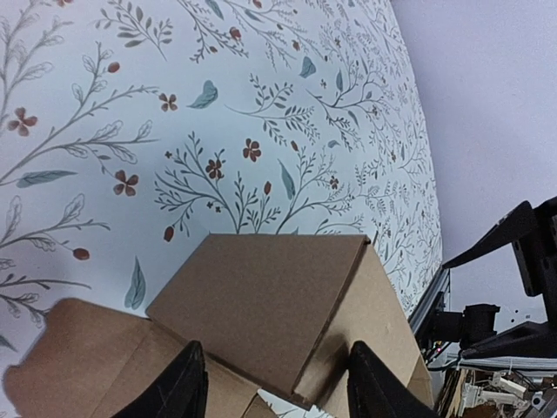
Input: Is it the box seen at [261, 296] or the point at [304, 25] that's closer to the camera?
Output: box seen at [261, 296]
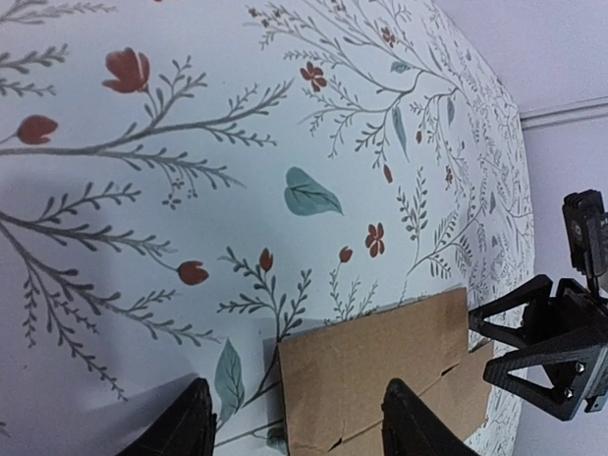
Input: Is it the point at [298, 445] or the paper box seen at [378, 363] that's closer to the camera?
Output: point at [298, 445]
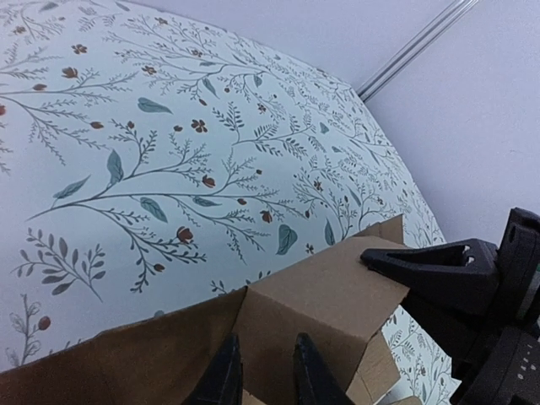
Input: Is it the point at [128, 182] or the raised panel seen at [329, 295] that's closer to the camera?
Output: raised panel seen at [329, 295]
